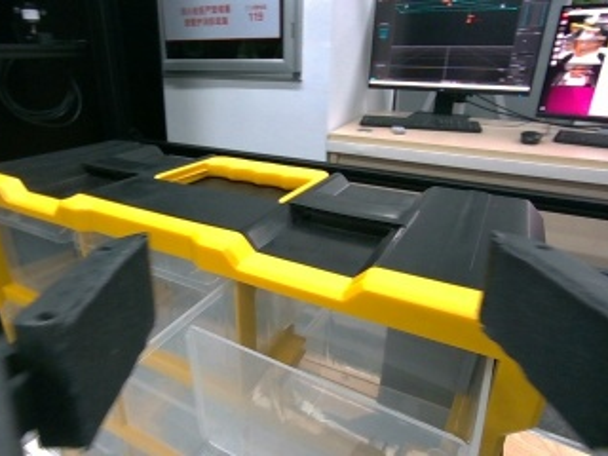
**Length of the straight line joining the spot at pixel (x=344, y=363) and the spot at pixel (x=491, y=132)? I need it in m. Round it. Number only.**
1.5

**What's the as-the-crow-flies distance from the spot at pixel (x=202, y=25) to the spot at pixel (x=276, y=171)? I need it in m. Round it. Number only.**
1.4

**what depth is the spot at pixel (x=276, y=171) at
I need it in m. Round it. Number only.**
0.3

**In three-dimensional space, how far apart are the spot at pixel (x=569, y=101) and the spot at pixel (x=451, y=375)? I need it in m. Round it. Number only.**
1.6

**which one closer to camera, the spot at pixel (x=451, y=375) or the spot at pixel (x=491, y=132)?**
spot at pixel (x=451, y=375)

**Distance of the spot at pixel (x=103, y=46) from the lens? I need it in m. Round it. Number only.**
1.3

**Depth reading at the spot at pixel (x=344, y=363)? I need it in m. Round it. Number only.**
0.2

